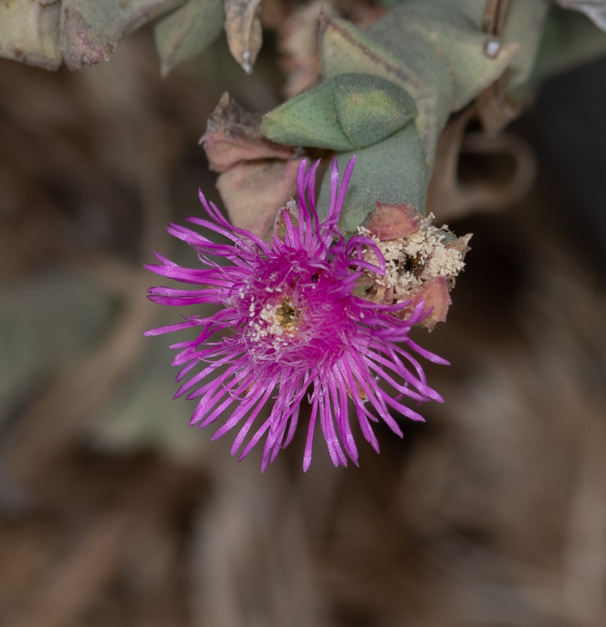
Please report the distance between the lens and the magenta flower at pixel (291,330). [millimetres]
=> 60 mm
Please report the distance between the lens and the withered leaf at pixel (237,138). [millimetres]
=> 62 mm
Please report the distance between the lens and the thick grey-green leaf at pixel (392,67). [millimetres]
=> 60 mm
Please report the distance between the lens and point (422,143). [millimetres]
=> 60 mm
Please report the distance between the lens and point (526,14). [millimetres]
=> 68 mm
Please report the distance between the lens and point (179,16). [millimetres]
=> 66 mm
